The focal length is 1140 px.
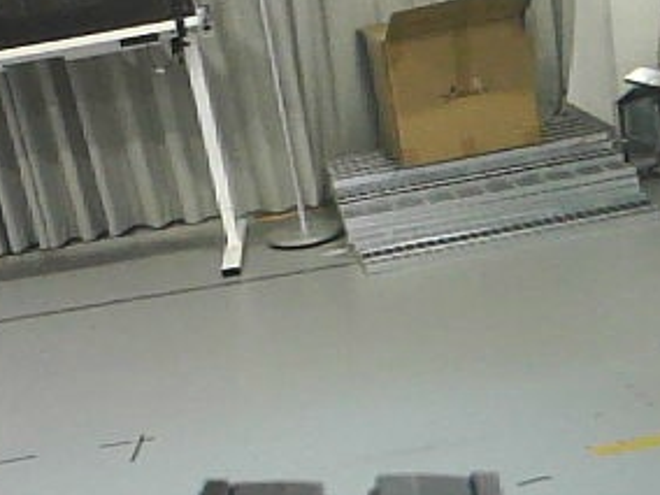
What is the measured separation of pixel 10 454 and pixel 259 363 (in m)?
0.651

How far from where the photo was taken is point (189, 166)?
4.387 metres

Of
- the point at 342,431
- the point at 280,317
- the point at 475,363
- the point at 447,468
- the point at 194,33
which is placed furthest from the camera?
the point at 194,33

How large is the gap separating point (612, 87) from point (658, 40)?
23.6 centimetres

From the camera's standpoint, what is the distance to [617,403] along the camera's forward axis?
7.760ft

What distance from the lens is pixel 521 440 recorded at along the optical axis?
2.279 meters

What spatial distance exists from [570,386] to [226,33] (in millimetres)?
2308

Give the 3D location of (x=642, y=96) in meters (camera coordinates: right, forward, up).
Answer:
(1.090, 4.002, 0.526)

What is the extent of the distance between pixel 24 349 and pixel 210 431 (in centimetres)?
102.1

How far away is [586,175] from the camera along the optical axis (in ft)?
12.363

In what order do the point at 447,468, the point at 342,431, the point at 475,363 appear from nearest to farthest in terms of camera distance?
the point at 447,468 → the point at 342,431 → the point at 475,363

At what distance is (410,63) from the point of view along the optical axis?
380.5 cm

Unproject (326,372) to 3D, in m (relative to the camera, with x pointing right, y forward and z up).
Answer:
(-0.008, 2.795, -0.307)

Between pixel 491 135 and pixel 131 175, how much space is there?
1.396 m

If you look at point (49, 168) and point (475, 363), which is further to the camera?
point (49, 168)

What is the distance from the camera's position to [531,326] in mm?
2867

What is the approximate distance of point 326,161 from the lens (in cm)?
447.8

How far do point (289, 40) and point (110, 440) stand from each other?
6.969ft

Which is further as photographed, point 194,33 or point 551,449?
point 194,33

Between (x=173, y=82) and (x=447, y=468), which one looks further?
(x=173, y=82)

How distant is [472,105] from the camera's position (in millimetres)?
3864

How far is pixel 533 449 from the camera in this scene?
222.6 centimetres

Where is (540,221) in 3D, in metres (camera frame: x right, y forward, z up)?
(0.681, 3.700, 0.082)
